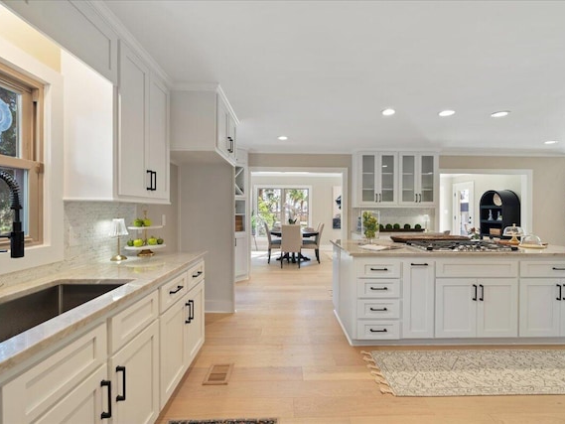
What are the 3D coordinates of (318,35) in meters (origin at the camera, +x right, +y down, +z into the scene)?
(0.23, -1.12, 1.87)

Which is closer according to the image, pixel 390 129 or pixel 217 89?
pixel 217 89

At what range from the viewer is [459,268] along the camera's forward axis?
2.69m

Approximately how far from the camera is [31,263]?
165 centimetres

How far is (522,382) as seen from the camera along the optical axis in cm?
213

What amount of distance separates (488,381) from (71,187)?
3197mm

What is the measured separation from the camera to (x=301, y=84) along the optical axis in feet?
8.62

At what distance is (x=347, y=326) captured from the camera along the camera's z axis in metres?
2.95

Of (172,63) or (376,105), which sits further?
(376,105)

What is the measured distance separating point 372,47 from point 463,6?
0.55 metres

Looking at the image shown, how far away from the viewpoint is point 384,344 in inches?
109

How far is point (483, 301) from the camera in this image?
268 cm

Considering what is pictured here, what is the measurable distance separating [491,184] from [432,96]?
579cm

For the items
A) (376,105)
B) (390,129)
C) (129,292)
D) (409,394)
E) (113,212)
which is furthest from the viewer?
(390,129)

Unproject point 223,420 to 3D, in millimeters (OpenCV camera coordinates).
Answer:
(-358, 1281, 1830)

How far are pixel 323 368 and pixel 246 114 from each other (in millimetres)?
2745

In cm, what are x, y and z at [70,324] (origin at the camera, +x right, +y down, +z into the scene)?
(-74, 39, 106)

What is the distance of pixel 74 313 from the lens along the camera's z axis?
1.16 m

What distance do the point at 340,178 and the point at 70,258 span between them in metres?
8.04

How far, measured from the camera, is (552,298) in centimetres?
268

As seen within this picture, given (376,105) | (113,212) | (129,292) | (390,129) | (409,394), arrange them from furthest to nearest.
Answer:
(390,129) → (376,105) → (113,212) → (409,394) → (129,292)

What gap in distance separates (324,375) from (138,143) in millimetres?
2197
